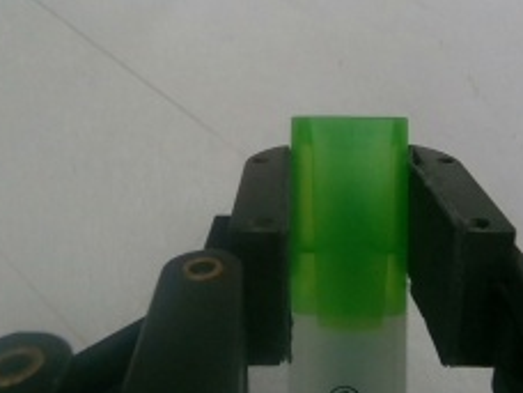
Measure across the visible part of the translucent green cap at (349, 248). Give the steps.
Real size: about 3.9 cm
Edge pixels: (349, 118), (349, 327)
Size in pixels = 327 - 118 = 209 px
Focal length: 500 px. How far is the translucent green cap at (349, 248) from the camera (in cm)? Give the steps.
Distance = focal length * real size / size in pixels = 500 * 3.9 / 209 = 9.3 cm
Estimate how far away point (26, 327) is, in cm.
18.9
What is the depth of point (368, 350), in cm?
9.1
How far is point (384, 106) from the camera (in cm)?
21.6
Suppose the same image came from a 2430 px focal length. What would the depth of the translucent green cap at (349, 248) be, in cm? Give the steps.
Distance = focal length * real size / size in pixels = 2430 * 3.9 / 209 = 45.3 cm
